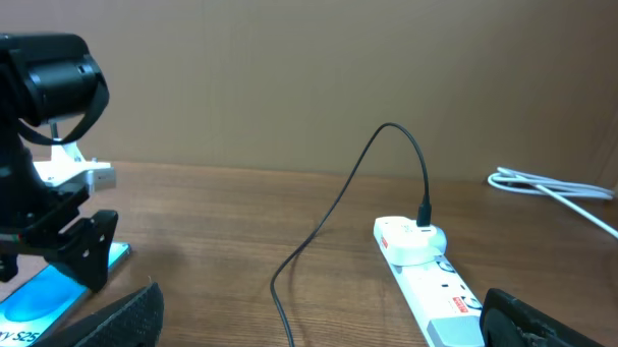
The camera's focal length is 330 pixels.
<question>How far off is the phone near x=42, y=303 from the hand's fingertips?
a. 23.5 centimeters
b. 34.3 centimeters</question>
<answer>b.</answer>
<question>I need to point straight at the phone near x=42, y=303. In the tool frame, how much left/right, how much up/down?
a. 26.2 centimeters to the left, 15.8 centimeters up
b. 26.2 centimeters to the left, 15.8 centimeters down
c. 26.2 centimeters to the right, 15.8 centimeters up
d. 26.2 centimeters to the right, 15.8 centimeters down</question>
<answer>b.</answer>
